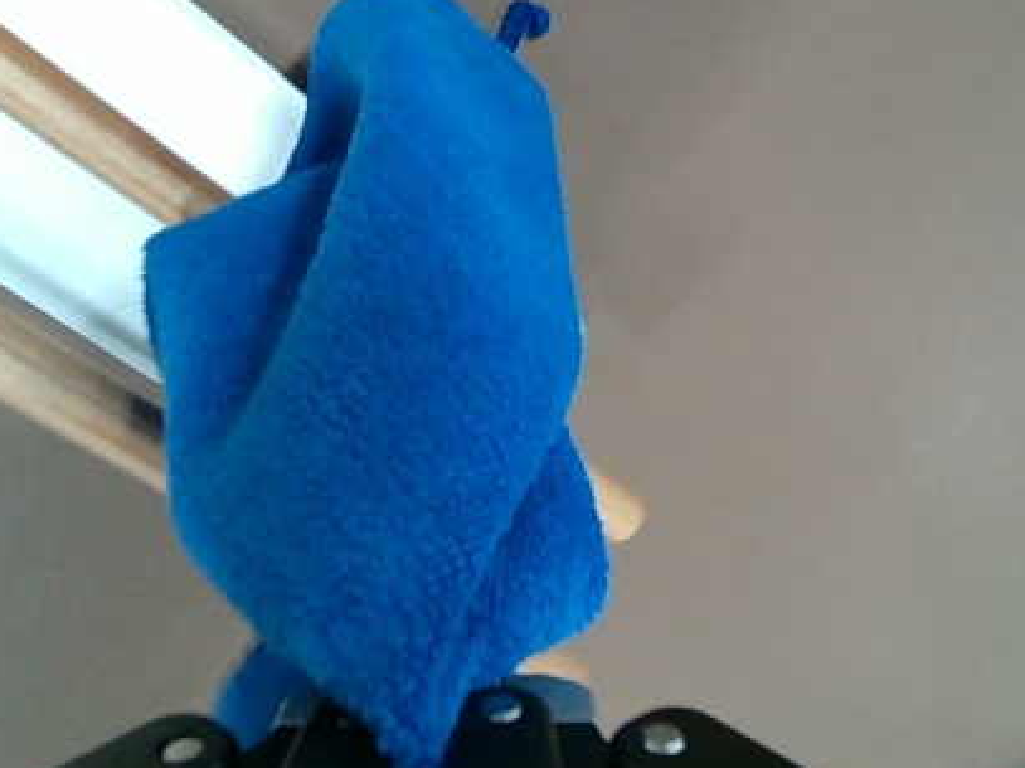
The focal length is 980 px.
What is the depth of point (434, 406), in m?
0.144
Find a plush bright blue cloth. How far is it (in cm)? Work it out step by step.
Position in the image: (366, 328)
Edges: (168, 413), (578, 365)
Span in pixels = √((578 - 168)² + (413 - 365)²) = 413 px
Real span ≈ 6.8 cm
Distance from the camera = focal length · real span / span in pixels = 980 · 6.8 / 413 = 16.1 cm
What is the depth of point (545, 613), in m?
0.137
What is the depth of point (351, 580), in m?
0.128
